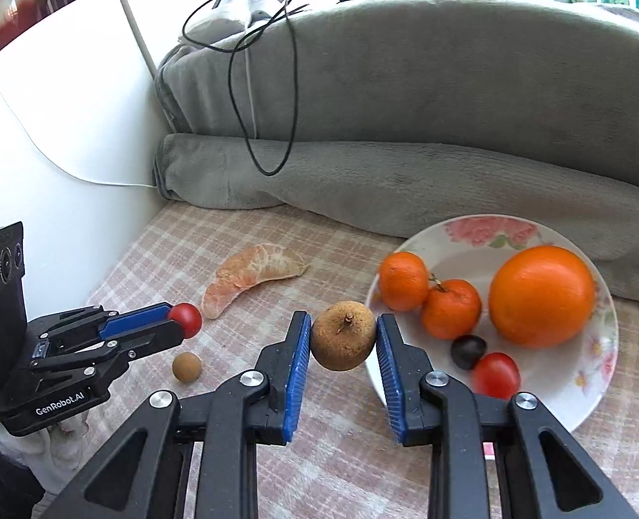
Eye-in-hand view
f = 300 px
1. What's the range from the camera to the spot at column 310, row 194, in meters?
The spot at column 310, row 194 sits 0.286 meters from the camera.
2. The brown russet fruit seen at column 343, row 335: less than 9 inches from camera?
Yep
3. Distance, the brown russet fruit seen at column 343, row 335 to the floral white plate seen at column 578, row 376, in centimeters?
Measured point to point, the brown russet fruit seen at column 343, row 335 and the floral white plate seen at column 578, row 376 are 15.5 centimeters apart.
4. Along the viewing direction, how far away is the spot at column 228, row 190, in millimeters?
The camera is separated from the spot at column 228, row 190 by 361 millimeters.
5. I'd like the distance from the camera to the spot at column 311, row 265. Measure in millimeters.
The camera sees the spot at column 311, row 265 at a depth of 279 millimeters.
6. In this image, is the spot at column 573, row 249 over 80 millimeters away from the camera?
Yep
